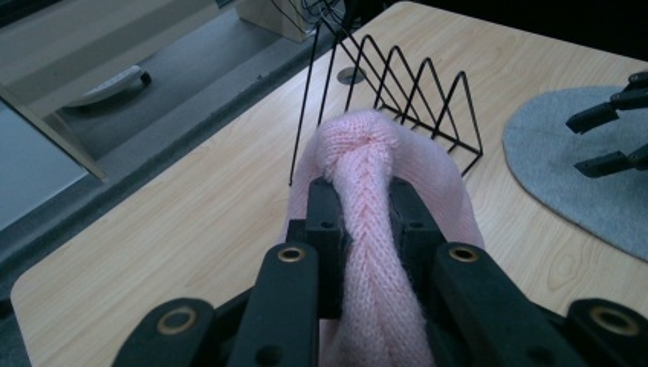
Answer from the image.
**Question:** Looking at this photo, is the pink knitted hat at 367,162 or the point at 153,129 farther from where the picture was taken?
**Answer:** the point at 153,129

**Question:** Looking at this photo, is the point at 443,210 or the point at 130,175 farther from where the picture was taken?
**Answer:** the point at 130,175

**Question:** Looking at this photo, is the point at 236,228 or the point at 20,181 farther from where the picture was taken?
**Answer:** the point at 20,181

**Question:** Looking at this photo, is the point at 185,263 or the point at 373,292 farther from where the picture was taken?
**Answer:** the point at 185,263

**Question:** Using depth, how far is the point at 153,129 from the pink knitted hat at 367,162?
**Answer:** 161.1 cm

